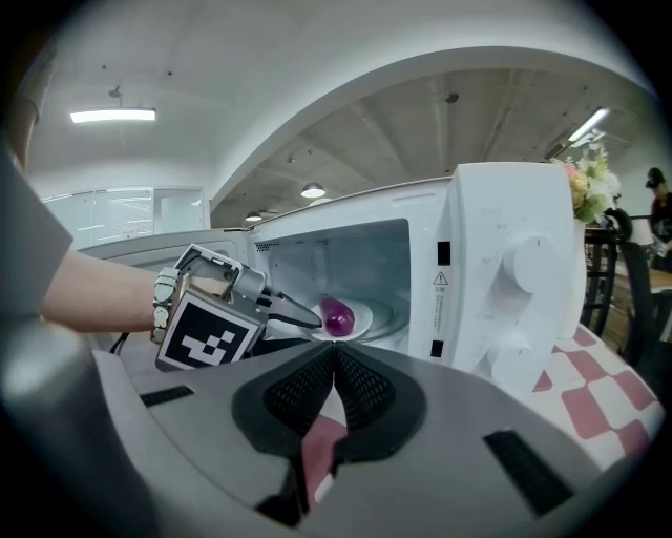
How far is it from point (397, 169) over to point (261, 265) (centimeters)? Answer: 503.1 cm
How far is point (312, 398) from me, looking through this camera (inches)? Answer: 3.1 in
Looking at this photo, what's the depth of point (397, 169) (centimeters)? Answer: 401.5 cm
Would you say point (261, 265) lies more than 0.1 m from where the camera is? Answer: yes
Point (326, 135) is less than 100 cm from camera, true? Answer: no
